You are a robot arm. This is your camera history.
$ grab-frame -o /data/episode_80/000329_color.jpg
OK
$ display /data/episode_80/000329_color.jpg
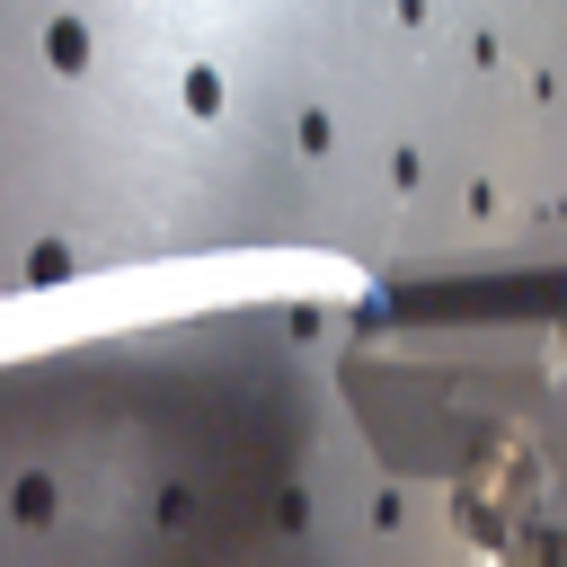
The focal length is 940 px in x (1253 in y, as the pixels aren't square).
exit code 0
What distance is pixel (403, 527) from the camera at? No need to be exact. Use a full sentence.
The camera sees pixel (403, 527) at a depth of 7 inches.
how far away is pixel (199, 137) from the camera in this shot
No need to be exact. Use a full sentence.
The estimated depth of pixel (199, 137) from the camera is 6 inches.
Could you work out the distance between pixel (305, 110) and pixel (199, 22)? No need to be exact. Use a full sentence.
distance from pixel (305, 110) to pixel (199, 22) is roughly 1 inch
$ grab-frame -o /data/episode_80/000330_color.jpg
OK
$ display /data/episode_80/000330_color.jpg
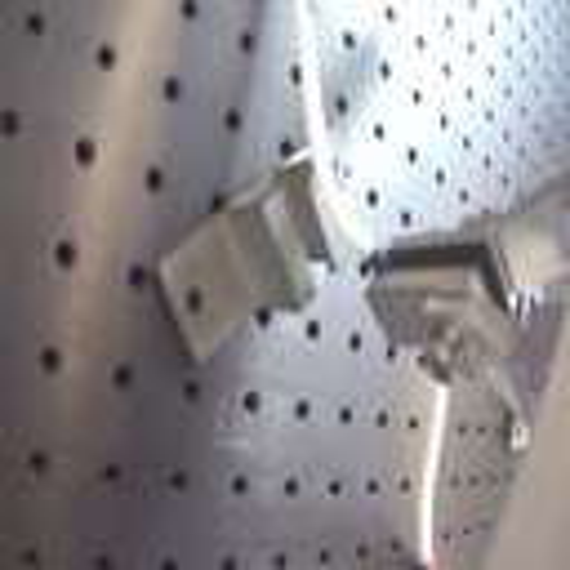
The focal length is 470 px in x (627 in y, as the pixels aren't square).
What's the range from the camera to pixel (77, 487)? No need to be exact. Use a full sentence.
The picture puts pixel (77, 487) at a depth of 5 inches.
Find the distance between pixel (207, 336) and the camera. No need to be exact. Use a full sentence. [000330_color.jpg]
The distance between the camera and pixel (207, 336) comes out to 6 inches.
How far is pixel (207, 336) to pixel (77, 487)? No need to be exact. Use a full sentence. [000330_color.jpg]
The straight-line distance between pixel (207, 336) and pixel (77, 487) is 2 inches.
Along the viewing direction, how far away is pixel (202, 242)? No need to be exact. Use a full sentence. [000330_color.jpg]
The estimated depth of pixel (202, 242) from the camera is 6 inches.
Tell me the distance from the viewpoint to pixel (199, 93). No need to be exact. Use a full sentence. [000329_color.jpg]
The camera is separated from pixel (199, 93) by 6 inches.
